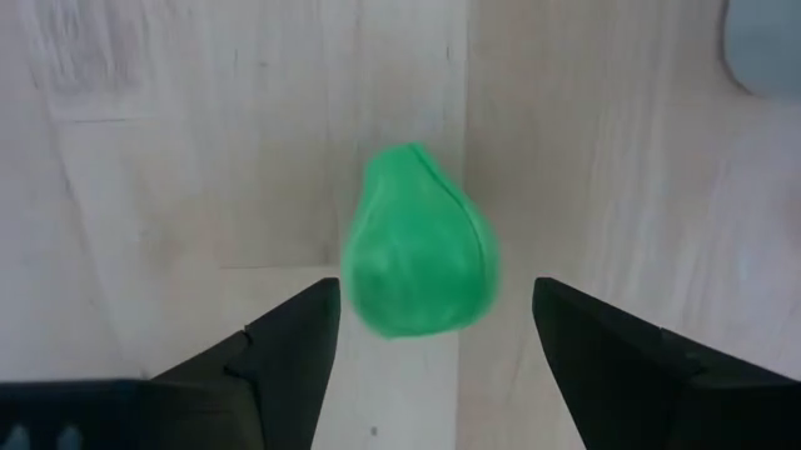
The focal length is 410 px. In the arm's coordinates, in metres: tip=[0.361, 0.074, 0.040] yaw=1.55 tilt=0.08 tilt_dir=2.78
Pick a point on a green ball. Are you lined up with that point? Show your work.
Green ball: at (419, 245)
Going straight down, the gripper lands at: (440, 297)
Error right in the picture ≈ -0.005 m
Error up in the picture ≈ 0.014 m
Picture right, in the arm's axes = (cos(yaw), sin(yaw)) = (cos(1.55), sin(1.55)) = (0.021, 1.000)
Picture up, in the arm's axes = (-sin(yaw), cos(yaw)) = (-1.000, 0.021)
Move = error right × picture right + error up × picture up = -0.005 × (0.021, 1.000) + 0.014 × (-1.000, 0.021) = (-0.014, -0.005) m
Target = tip + move = (0.361, 0.074) + (-0.014, -0.005) = (0.347, 0.069) m
Distance to move = √((-0.014)² + (-0.005)²) = 0.015 m
Lined up (within 0.02 m)? 0.015 < 0.02, so yes
